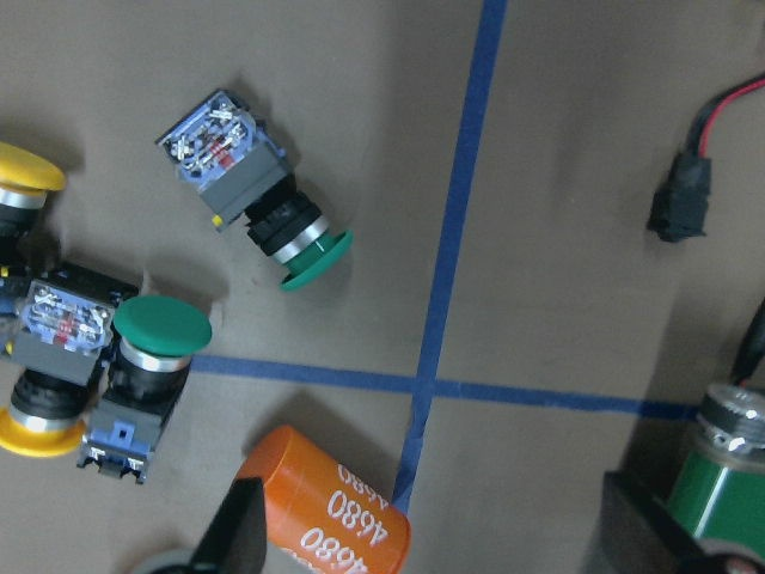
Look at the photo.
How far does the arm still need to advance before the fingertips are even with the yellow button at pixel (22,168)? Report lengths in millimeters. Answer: 57 mm
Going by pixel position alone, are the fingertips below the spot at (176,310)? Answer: yes
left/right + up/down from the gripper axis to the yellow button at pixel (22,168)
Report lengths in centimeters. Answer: 14.9 cm to the left; 9.7 cm up
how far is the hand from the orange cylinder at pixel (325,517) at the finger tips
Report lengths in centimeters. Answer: 11.2 cm
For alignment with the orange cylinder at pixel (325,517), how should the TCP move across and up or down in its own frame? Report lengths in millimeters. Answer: 41 mm to the left; 57 mm down
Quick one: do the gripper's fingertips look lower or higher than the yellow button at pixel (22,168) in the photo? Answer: lower
